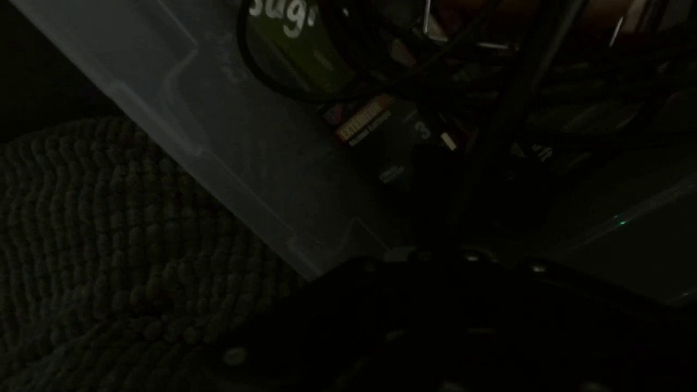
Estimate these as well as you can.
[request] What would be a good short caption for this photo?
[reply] Cables and packages in a dimly lit plastic bin
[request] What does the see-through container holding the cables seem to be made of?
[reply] Translucent plastic
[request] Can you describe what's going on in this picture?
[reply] It's a very dim view into a translucent plastic bin holding dark cables and some printed packages, one of them green with white lettering. A thick, bumpy, ribbed fabric lies beside the bin on the left. The dark shape of what looks like a gripper fills the bottom of the view.
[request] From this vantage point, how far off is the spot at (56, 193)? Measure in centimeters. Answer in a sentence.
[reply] The spot at (56, 193) sits about 25.7 cm away.
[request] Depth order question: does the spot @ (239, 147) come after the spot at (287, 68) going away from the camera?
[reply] no
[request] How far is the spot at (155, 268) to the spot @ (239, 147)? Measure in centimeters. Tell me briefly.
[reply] Around 9.4 cm.
